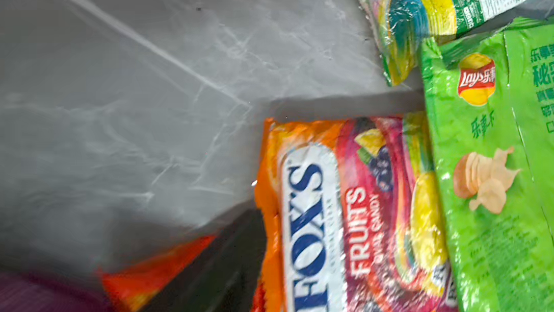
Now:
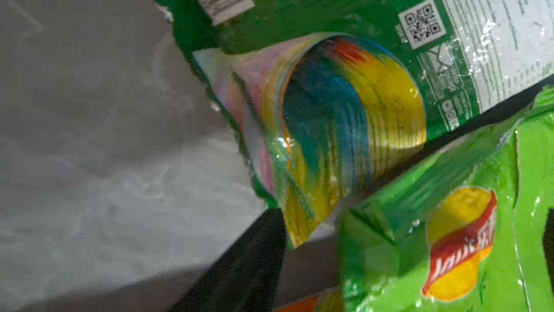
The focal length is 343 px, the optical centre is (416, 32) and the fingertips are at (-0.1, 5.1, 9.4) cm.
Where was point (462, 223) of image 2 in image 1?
[476, 66]
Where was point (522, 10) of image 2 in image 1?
out of view
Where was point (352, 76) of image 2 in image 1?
out of view
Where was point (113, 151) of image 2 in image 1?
[312, 33]
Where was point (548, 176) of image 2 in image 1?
[527, 67]
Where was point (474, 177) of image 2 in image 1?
[481, 50]
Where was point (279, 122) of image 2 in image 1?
[386, 19]
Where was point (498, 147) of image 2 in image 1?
[493, 36]
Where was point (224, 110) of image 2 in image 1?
[363, 10]
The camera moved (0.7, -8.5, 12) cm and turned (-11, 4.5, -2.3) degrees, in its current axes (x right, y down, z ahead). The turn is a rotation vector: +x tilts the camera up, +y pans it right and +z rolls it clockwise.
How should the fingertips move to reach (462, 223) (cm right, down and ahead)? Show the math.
Match in image 1: (476, 66)
Lens distortion: small
Corrected for the turn = (476, 66) rotated by (11, -4.5, 2.3) degrees = (448, 2)
Parallax in y = 2 − 223 = -221 px
Pixels from centre = 2 − 32 = -30 px
Depth = (focal length × move down − pixels from centre × move ahead) / parallax = (343 × (-8.5) − (-30) × 12) / (-221) = (-2915.5 − (-360)) / (-221) = -2555.5 / (-221) = 11.6 cm
Right of the camera ≈ 1.5 cm
Down from the camera ≈ 6.0 cm
From the fingertips = (right, down, depth) − fingertips = (1.5, 6.0, 11.6) − (-0.1, 5.1, 9.4) = (1.6, 0.9, 2.2) cm
If I closed now, would that point be between the fingertips? no
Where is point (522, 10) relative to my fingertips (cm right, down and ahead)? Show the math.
Match in image 1: out of view, so can't triangulate
Depth ≈ 11.8 cm
Right of the camera = (x − centre x) × depth / focal length = (522 − 416) × 11.8 / 343 = 3.6 cm
Down from the camera = (y − centre y) × depth / focal length = (10 − 32) × 11.8 / 343 = -0.8 cm
From the fingertips = (right, down, depth) − fingertips = (3.6, -0.8, 11.8) − (-0.1, 5.1, 9.4) = (3.7, -5.9, 2.4) cm
If I closed now, would that point be between the fingertips? no
